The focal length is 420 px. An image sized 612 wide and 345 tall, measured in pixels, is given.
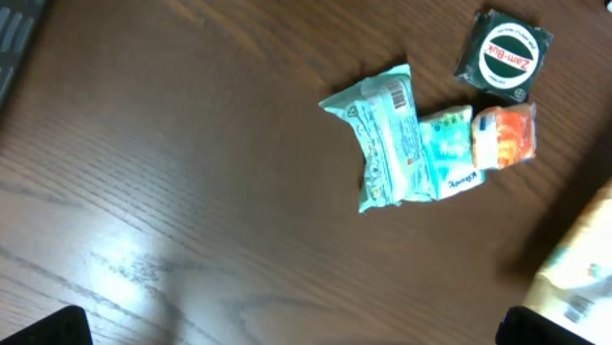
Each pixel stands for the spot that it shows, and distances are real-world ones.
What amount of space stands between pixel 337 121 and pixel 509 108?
5.77 inches

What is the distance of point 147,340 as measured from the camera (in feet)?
1.24

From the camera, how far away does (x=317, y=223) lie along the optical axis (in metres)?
0.39

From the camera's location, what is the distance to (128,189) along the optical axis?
1.150 feet

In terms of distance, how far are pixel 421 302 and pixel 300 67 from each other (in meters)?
0.26

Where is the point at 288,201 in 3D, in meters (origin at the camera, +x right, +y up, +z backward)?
(-0.016, -0.026, -0.383)

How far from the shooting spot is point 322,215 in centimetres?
39.3

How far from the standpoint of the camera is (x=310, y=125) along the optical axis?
0.38m

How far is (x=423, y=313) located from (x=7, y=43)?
1.402 ft

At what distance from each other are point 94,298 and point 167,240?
0.269 feet

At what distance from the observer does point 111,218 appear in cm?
35.1

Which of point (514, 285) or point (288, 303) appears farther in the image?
point (514, 285)

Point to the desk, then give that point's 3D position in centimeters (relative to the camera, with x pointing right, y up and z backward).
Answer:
[198, 210], at (-9.4, -3.3, -36.7)

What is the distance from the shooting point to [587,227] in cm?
41.7

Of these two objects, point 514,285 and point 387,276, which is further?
point 514,285

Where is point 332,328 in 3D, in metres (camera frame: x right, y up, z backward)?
(0.026, -0.155, -0.416)

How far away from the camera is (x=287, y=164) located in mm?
377

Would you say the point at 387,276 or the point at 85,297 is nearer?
the point at 85,297
